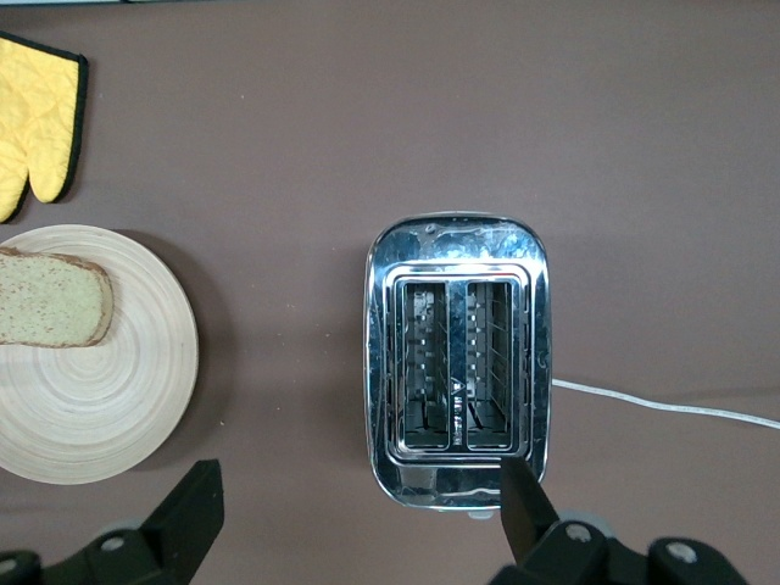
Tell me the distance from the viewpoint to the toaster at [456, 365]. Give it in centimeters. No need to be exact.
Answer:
The camera is separated from the toaster at [456, 365] by 39 cm.
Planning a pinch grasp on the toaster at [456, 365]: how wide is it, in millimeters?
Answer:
The true width of the toaster at [456, 365] is 155 mm.
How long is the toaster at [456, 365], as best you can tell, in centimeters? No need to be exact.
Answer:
End to end, the toaster at [456, 365] spans about 25 cm.
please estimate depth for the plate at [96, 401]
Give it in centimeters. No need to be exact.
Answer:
In camera coordinates, the plate at [96, 401] has a depth of 58 cm.
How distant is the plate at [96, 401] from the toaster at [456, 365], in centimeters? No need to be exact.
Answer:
The distance from the toaster at [456, 365] to the plate at [96, 401] is 46 cm.
